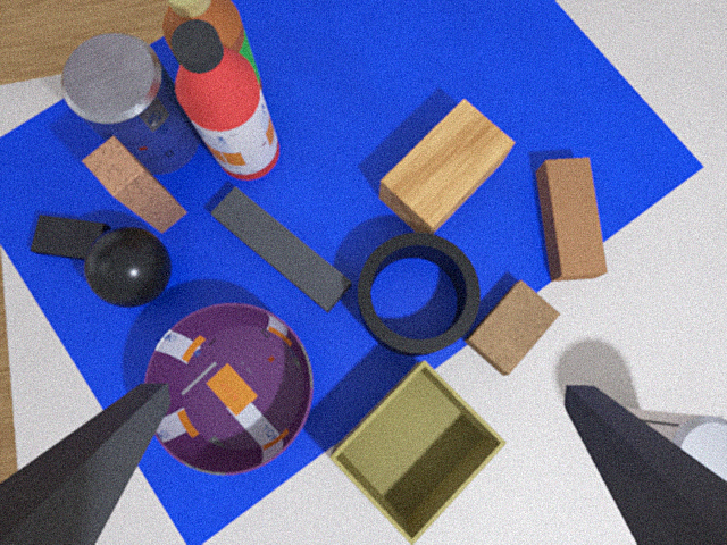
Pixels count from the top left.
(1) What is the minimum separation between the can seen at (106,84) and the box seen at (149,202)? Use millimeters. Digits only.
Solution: 8
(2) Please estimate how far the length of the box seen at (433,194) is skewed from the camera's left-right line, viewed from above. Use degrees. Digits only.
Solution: 46
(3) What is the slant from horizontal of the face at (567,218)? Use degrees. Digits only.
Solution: 0
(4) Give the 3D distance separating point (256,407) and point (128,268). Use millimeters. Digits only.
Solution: 151
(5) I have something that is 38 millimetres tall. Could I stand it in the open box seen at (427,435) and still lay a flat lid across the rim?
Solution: Yes
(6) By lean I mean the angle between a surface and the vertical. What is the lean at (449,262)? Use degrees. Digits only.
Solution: 1
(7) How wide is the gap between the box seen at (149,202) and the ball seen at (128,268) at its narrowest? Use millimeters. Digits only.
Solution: 7
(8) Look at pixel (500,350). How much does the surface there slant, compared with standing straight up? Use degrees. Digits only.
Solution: 90
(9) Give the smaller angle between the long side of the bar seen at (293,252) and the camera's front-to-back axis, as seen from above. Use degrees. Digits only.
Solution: 51
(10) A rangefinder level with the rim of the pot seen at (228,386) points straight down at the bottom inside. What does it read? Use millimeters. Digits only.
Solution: 50
